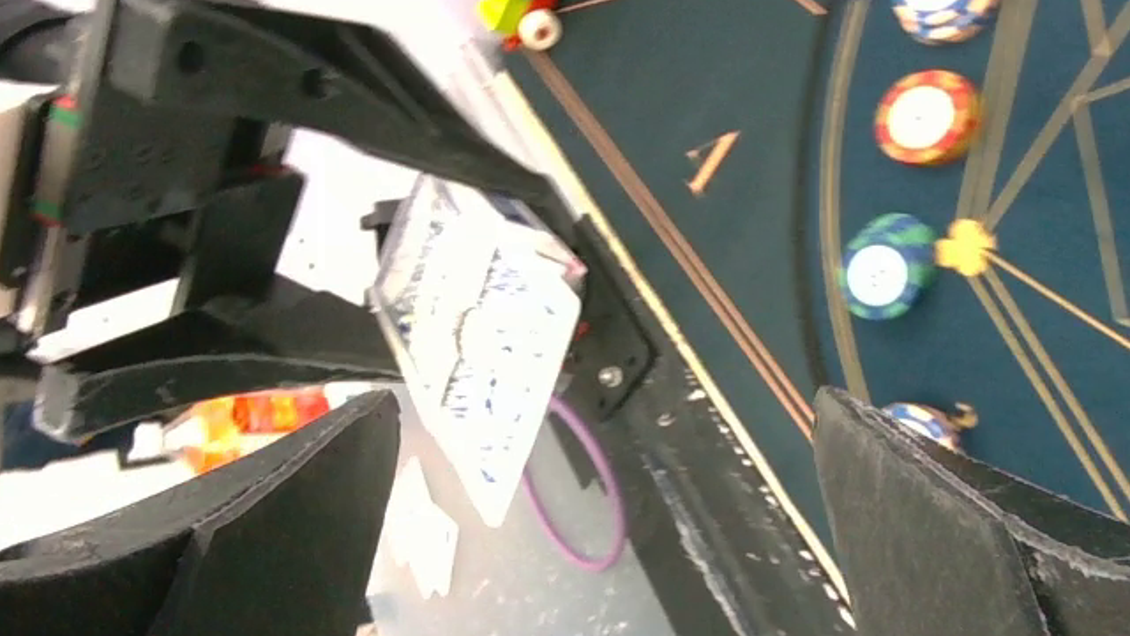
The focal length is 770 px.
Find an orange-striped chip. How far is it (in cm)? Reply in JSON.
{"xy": [927, 108], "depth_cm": 33.1}
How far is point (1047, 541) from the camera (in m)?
0.08
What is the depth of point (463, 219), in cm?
22.7
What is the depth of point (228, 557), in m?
0.08
